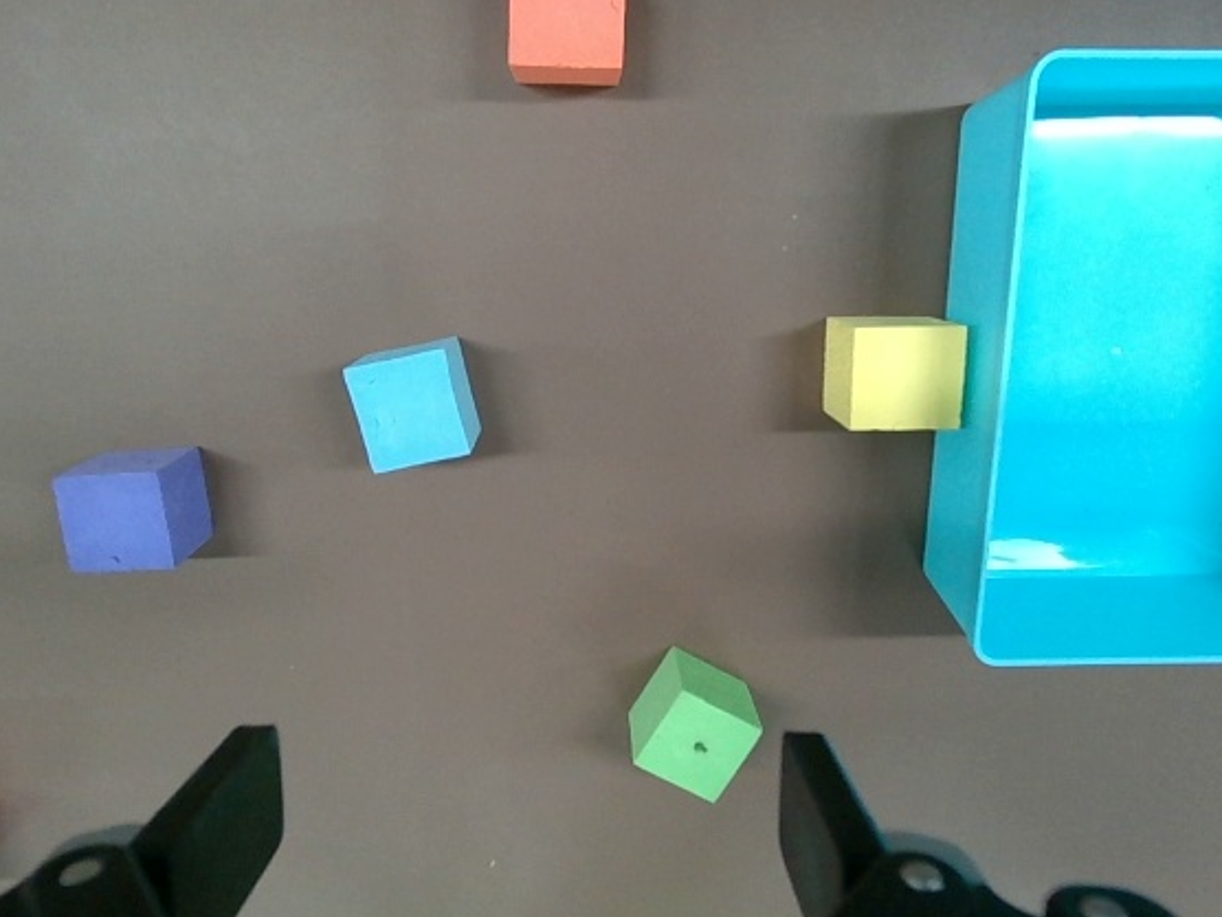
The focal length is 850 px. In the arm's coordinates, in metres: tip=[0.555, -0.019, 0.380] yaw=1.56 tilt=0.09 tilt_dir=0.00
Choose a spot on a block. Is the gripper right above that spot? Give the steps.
Block: at (693, 722)
Spot straight below the gripper: (571, 409)
Gap right in the picture ≈ 0.075 m
Gap up in the picture ≈ -0.189 m
Picture right, in the arm's axes = (cos(yaw), sin(yaw)) = (cos(1.56), sin(1.56)) = (0.011, 1.000)
Picture up, in the arm's axes = (-sin(yaw), cos(yaw)) = (-1.000, 0.011)
Move = gap right × picture right + gap up × picture up = 0.075 × (0.011, 1.000) + (-0.189) × (-1.000, 0.011) = (0.190, 0.073) m
New position = tip + move = (0.555, -0.019) + (0.190, 0.073) = (0.745, 0.054) m
Distance to move = √(0.190² + 0.073²) = 0.204 m
Lined up (within 0.02 m)? 0.204 ≥ 0.02, so no
